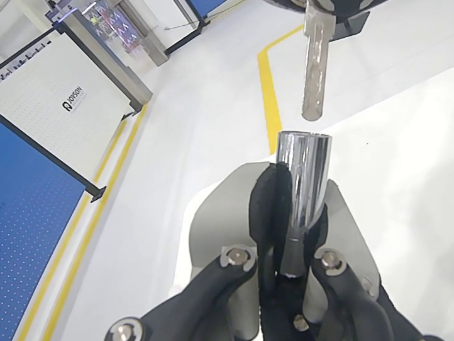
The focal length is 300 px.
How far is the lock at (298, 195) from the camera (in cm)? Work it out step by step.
Actual size ≈ 5.5 cm
Endpoints: (291, 277), (305, 132)
Size in pixels = √((305 − 291)² + (277 − 132)²) = 146 px
Depth = focal length × actual size ÷ size in pixels = 300 × 5.5 ÷ 146 = 11.3 cm
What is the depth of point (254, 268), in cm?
9.6
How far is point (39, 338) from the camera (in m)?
1.750
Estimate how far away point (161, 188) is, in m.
2.125
